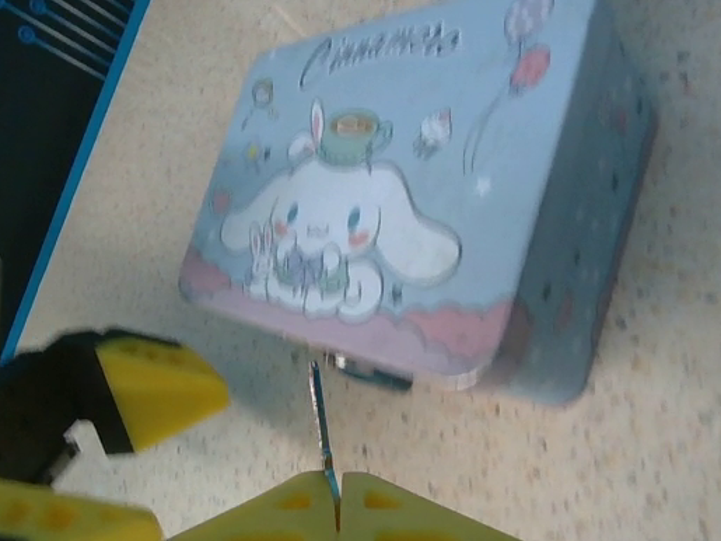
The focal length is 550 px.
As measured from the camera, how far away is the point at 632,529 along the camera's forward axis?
17.7 cm

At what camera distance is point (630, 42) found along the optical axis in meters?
0.23

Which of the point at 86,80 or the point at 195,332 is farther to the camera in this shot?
the point at 86,80

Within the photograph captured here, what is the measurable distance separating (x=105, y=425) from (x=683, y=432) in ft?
0.78

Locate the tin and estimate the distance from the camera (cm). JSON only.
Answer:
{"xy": [441, 168], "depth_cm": 17.6}

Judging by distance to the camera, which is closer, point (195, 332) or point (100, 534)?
point (100, 534)

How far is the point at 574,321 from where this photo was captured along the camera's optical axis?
18.1 cm

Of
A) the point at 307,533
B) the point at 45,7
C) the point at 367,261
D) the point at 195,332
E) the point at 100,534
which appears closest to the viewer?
the point at 307,533

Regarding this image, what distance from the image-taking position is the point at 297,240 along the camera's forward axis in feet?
0.70

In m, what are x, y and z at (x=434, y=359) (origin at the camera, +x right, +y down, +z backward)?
(0.021, 0.025, -0.157)

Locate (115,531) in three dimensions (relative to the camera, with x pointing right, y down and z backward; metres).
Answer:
(-0.072, 0.077, -0.153)

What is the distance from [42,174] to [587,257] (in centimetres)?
69.0

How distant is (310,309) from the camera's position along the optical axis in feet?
0.65

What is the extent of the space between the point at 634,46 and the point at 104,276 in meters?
0.46

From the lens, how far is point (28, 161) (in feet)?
2.16

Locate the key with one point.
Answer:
[322, 422]

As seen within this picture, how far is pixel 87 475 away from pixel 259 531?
0.42 meters

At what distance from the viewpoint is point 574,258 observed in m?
0.17

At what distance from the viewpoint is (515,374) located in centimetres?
16.3
